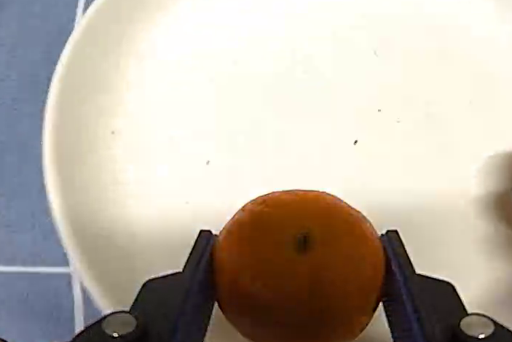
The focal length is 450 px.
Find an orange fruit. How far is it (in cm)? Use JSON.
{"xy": [298, 260], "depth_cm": 9.8}
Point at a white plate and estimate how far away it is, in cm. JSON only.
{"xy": [363, 59], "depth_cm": 21.3}
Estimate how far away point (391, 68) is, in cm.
21.2
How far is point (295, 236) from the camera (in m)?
0.10
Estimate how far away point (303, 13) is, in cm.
22.4
